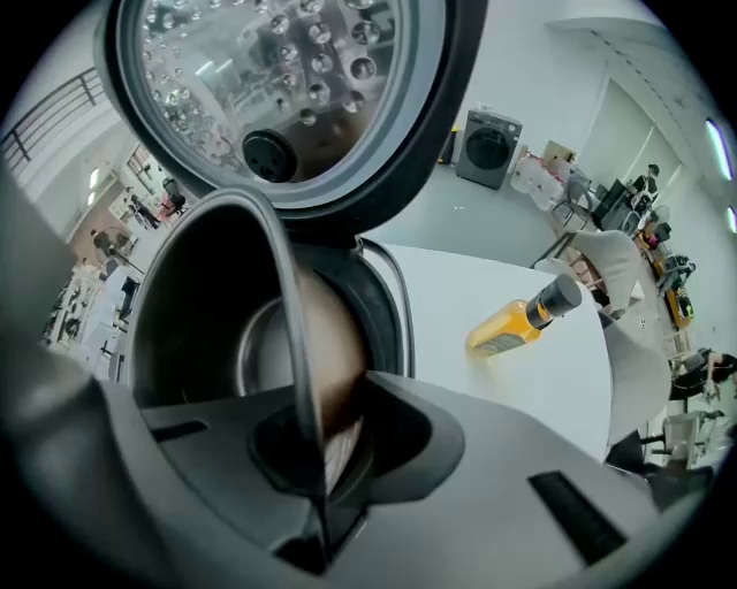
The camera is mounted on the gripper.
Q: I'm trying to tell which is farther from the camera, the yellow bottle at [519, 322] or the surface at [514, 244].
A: surface at [514, 244]
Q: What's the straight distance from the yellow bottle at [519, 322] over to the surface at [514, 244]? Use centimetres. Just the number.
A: 174.8
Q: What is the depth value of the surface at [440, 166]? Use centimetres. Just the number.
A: 206.2
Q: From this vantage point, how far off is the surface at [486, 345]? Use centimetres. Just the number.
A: 22.3
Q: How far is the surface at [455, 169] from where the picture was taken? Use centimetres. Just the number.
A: 200.5
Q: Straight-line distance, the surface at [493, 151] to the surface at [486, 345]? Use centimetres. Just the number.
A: 235.2
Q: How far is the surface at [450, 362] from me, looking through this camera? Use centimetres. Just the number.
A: 26.9
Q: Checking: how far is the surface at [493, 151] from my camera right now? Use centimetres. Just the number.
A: 137.1
